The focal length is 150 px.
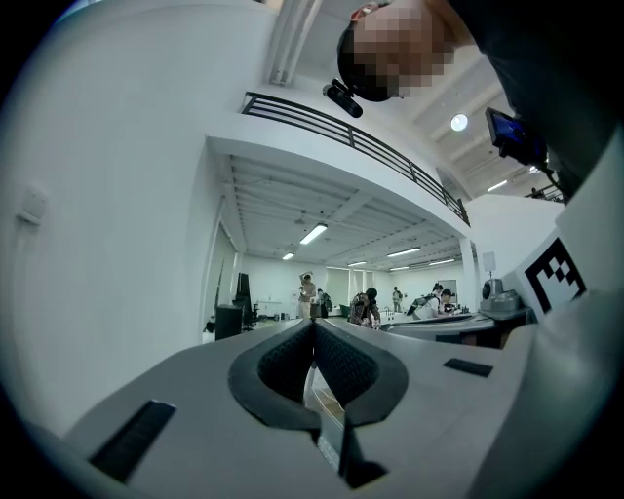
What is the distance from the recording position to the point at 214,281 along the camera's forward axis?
290.3cm

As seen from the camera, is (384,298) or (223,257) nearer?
(223,257)

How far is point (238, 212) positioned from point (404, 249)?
5.260 m

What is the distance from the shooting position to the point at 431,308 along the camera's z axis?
8.234 ft

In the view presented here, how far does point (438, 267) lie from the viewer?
5877 mm

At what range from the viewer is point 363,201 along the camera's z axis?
211.2 centimetres

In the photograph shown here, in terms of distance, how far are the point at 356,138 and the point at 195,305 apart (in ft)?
11.011

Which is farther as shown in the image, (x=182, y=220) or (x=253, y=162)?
(x=253, y=162)

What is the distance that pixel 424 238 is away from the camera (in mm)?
3775

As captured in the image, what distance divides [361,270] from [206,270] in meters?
6.033

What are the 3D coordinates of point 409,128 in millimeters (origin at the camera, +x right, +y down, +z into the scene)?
(2907, -3627, 3158)

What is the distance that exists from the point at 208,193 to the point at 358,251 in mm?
4909

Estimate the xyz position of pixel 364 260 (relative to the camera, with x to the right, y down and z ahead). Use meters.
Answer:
(2.243, 0.474, 6.156)

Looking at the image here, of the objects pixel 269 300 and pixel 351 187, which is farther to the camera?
pixel 269 300

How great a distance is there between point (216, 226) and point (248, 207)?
964 millimetres

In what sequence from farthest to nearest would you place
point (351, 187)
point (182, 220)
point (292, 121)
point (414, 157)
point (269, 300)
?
1. point (269, 300)
2. point (414, 157)
3. point (351, 187)
4. point (292, 121)
5. point (182, 220)

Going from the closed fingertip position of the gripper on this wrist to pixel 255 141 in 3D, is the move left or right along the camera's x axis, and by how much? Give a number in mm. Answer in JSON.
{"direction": "left", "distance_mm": 523}

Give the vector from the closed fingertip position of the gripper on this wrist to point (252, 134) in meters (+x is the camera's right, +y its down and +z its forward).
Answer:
(-0.578, -1.155, 1.023)

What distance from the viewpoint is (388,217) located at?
2.865 meters

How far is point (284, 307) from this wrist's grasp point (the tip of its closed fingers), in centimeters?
640.3

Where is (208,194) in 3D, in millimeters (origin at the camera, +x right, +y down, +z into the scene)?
(-1194, -638, 1435)

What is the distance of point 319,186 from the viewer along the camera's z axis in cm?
209.4

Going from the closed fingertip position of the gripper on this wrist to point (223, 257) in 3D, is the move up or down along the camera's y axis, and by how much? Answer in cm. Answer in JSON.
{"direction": "down", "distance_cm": 15.4}

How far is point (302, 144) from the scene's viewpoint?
4.315 feet

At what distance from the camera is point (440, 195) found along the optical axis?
2962 millimetres

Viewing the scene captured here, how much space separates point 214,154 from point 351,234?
3.390 meters

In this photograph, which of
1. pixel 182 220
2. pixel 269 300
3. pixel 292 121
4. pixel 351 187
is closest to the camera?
pixel 182 220
